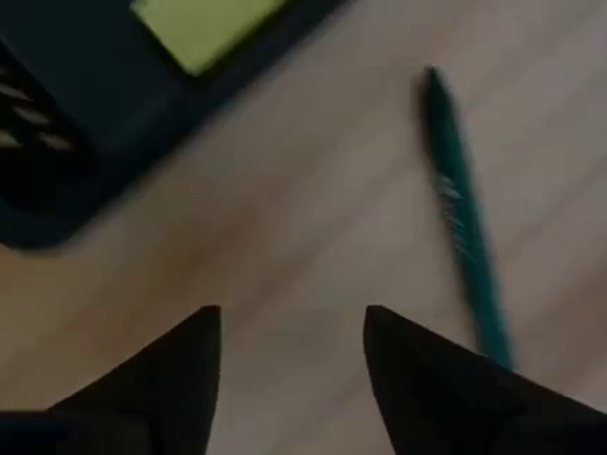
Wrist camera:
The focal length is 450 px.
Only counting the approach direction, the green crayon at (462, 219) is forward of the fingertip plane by twenty-three millimetres.
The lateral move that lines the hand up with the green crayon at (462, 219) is forty-seven millimetres to the right.
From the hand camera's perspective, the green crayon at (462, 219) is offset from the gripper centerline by twenty-two millimetres up.
